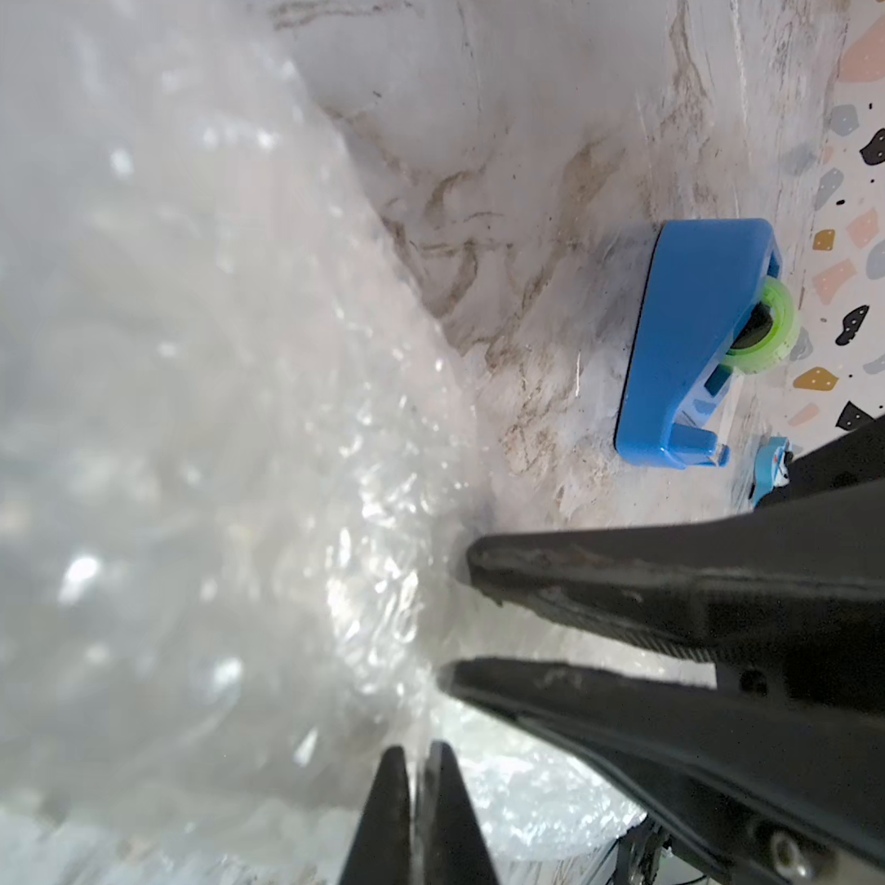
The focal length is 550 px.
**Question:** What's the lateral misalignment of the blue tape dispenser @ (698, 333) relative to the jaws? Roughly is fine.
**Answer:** 0.14 m to the right

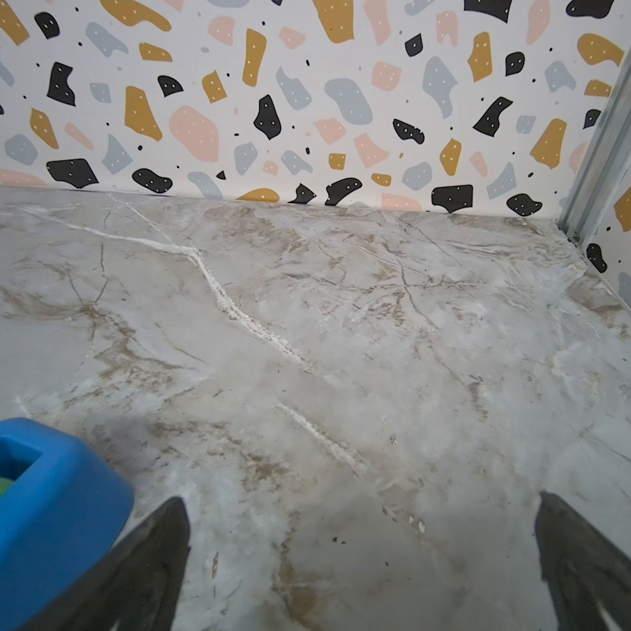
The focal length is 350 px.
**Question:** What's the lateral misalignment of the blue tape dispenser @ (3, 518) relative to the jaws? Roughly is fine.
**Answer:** 0.12 m to the left

